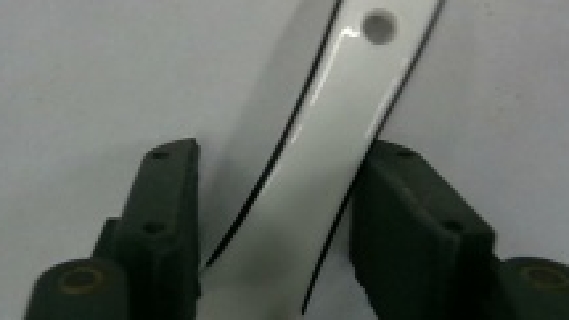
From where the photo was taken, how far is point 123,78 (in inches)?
4.14

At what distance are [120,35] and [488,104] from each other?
70 mm

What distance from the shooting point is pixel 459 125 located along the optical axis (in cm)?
11.1

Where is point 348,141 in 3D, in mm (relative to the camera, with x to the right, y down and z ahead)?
(10, -3, 94)

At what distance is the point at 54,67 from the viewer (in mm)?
104

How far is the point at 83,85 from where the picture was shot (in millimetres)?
105

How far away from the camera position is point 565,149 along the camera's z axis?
0.372 ft

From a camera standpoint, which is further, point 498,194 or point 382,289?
point 498,194

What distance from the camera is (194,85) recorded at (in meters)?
0.11

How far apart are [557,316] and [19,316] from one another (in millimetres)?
92

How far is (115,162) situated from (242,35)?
34 mm

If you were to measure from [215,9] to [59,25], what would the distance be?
0.097 ft

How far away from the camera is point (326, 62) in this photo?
0.344 ft

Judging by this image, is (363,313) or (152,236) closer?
(152,236)

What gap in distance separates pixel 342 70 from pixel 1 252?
0.240 ft

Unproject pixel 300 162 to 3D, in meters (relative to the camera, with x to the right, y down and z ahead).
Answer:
(0.002, 0.000, 0.095)

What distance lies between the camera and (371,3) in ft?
0.35

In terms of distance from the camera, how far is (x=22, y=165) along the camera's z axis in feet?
0.34

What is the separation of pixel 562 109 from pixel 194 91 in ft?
0.23

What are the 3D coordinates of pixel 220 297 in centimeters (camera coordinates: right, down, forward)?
(-1.0, 2.2, 9.1)
